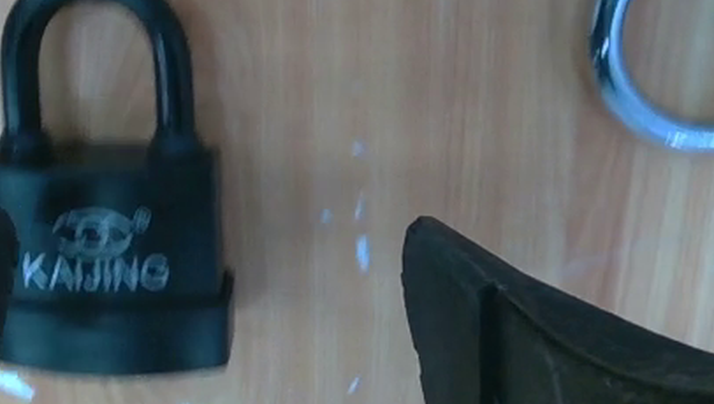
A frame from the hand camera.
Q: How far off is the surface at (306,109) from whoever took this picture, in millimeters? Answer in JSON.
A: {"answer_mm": 172}
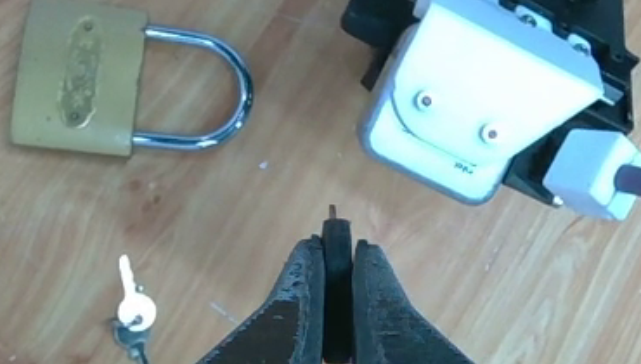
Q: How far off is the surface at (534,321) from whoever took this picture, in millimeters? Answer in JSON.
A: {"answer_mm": 369}
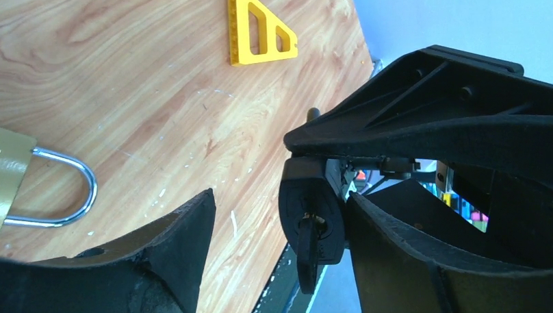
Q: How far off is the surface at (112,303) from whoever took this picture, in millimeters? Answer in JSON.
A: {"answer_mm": 59}
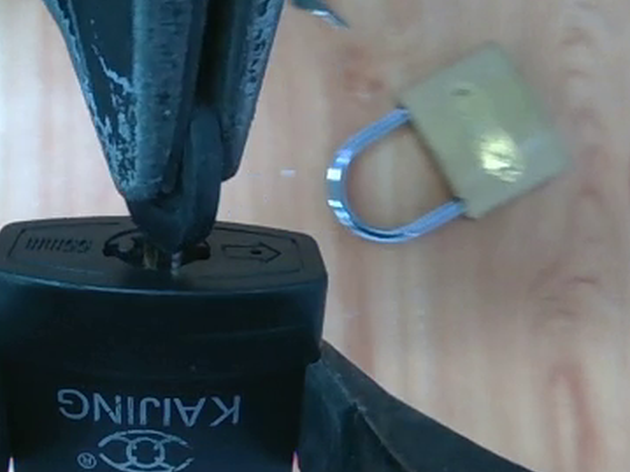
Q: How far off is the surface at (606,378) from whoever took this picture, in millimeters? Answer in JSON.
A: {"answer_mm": 368}
